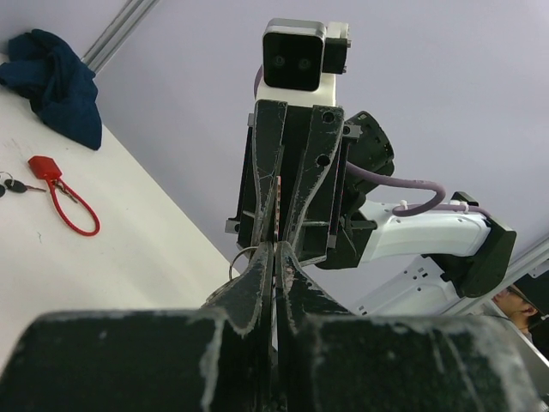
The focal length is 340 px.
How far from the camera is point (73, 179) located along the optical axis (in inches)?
21.26

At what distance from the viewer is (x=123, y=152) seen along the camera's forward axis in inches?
29.19

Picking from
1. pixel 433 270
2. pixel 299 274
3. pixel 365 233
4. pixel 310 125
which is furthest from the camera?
pixel 433 270

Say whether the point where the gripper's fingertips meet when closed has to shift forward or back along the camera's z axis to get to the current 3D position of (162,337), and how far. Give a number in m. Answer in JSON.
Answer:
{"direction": "back", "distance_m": 0.117}

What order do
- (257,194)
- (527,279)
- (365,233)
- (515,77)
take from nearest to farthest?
(257,194) → (365,233) → (515,77) → (527,279)

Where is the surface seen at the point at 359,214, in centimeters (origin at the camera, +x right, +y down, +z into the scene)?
(8.8, 1.0, 36.9)

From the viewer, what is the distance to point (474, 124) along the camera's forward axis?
717 millimetres

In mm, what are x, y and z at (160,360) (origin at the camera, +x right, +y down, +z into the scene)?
(-11, 15, 31)

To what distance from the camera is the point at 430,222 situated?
0.398 meters

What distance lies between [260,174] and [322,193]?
0.047 m

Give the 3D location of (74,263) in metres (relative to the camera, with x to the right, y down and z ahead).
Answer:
(-0.265, 0.074, 0.428)

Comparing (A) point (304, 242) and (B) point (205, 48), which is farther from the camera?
(B) point (205, 48)

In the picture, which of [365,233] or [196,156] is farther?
[196,156]

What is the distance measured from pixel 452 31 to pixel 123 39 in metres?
0.740

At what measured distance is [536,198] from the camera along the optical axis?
72.9 centimetres

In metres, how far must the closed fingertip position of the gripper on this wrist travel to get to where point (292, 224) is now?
0.031

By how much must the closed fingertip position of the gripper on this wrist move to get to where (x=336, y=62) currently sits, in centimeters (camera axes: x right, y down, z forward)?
(4.2, -11.8, 8.2)

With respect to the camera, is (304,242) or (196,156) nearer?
(304,242)

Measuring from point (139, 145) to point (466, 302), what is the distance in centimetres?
82.4

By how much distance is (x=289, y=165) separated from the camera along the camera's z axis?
22.7 centimetres

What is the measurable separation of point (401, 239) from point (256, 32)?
597mm

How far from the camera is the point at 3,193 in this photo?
0.409m

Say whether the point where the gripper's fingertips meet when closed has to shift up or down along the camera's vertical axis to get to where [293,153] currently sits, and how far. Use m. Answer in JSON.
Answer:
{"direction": "up", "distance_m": 0.055}

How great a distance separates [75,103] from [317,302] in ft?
2.161

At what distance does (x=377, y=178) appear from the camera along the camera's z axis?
0.322 meters

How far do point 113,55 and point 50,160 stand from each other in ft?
1.415

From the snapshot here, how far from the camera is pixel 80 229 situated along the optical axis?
469mm
